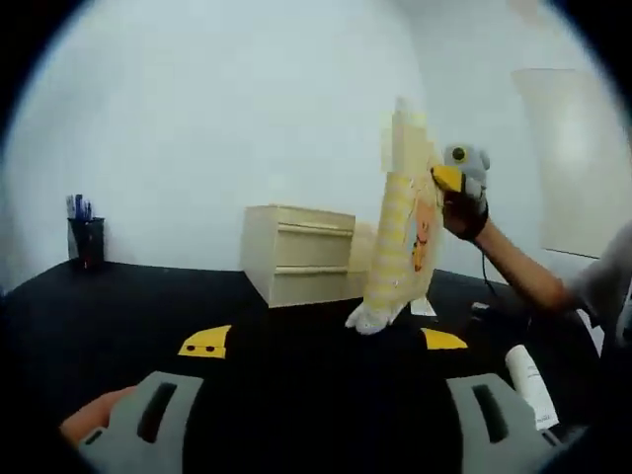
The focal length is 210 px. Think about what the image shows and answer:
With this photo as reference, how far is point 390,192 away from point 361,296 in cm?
27.3

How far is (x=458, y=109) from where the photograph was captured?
0.657m

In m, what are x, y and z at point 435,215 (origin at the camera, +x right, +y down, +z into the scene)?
(0.122, -0.022, 0.196)

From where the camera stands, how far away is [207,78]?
34.6cm

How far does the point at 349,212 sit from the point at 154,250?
1.698 feet

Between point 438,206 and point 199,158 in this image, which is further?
point 199,158

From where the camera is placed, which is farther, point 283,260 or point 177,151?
point 177,151

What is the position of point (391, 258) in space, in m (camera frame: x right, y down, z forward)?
(0.053, 0.016, 0.148)

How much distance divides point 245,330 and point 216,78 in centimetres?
54.5

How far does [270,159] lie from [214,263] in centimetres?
27.2

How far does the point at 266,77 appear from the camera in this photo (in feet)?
1.386

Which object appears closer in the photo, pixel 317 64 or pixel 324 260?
pixel 324 260

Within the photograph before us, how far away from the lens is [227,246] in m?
0.437

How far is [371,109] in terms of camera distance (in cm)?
60.6

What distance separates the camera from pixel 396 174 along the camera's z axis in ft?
0.467

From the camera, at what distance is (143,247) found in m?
0.332

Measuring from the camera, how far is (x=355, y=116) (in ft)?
1.883
